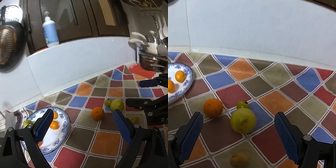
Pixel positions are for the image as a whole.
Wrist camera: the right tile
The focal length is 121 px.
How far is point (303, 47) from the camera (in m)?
0.324
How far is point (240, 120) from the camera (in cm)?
19.4
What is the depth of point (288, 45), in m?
0.335
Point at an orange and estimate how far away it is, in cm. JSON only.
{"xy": [213, 108], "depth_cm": 22.6}
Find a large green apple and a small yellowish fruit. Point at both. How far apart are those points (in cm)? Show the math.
Large green apple: pixel (242, 123), depth ≈ 19.2 cm
Small yellowish fruit: pixel (238, 159), depth ≈ 15.6 cm
Gap across the image ≈ 5.0 cm
Depth gap = 19.2 - 15.6 = 3.6 cm
Straight-line distance = √(gap across the image² + depth gap²) = √(5.0² + 3.6²) = 6.2 cm
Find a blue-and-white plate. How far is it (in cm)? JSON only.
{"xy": [186, 86], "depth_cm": 30.0}
